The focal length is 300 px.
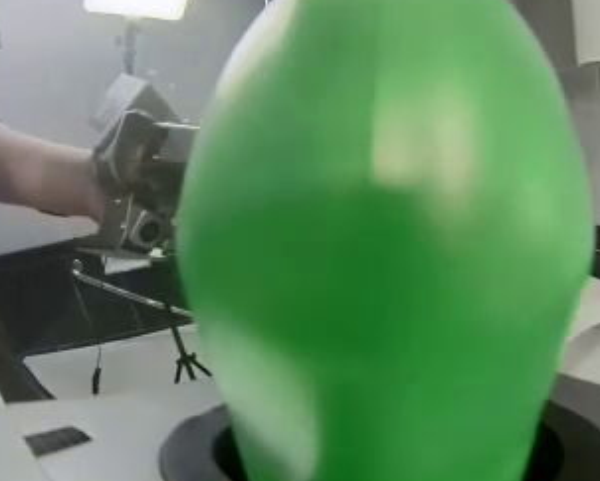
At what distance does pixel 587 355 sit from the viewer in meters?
0.432

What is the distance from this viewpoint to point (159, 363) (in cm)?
140.9

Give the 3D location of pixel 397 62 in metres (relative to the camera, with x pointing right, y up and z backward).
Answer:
(0.014, 0.028, -0.040)

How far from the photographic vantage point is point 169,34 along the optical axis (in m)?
0.904

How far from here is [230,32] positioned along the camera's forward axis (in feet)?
3.076

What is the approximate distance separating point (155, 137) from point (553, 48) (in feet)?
2.919

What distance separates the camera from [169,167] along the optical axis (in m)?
0.232

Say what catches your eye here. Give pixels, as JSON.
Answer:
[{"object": "green bottle", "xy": [381, 284]}]

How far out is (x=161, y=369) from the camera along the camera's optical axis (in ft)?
4.623

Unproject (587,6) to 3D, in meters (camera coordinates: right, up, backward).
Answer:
(0.563, 0.485, -0.312)

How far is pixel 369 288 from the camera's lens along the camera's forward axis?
0.146 feet

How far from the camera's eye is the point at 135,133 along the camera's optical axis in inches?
8.65
